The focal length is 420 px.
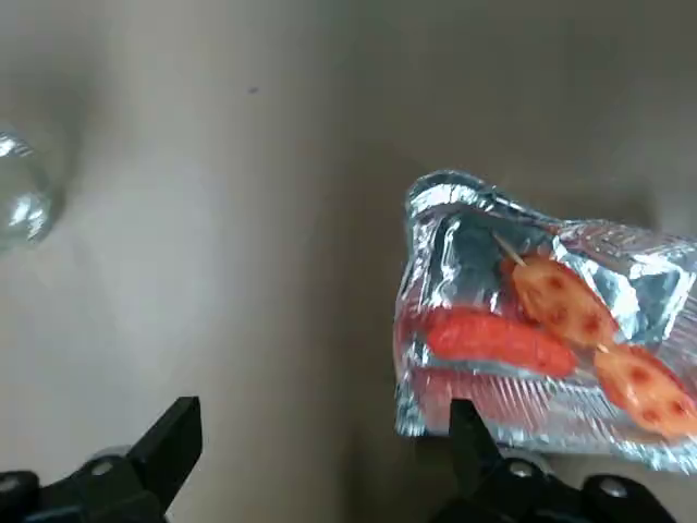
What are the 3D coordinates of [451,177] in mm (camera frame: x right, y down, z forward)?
(58, -52, 240)

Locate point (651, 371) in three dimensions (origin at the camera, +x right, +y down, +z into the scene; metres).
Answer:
(0.168, 0.058, 0.234)

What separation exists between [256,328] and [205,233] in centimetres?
7.2

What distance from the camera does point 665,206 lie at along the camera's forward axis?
26.4 centimetres

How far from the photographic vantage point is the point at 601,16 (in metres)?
0.237

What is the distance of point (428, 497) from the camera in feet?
1.061

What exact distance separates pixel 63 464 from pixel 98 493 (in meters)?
0.305

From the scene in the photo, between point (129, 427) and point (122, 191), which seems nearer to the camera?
point (122, 191)

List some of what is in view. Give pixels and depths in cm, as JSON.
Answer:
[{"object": "red-orange ingredients", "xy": [577, 326], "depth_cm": 23.8}]

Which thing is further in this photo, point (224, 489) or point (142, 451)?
point (224, 489)

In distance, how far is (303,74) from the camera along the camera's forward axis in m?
0.247

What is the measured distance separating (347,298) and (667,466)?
0.232 m

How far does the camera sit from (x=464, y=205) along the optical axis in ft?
0.804

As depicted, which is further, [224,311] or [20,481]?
[224,311]

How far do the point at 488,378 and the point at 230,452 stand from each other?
0.649ft

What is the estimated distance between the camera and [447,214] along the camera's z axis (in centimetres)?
24.6

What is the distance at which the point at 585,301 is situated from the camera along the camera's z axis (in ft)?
0.769

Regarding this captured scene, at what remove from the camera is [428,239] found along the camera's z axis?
251 mm
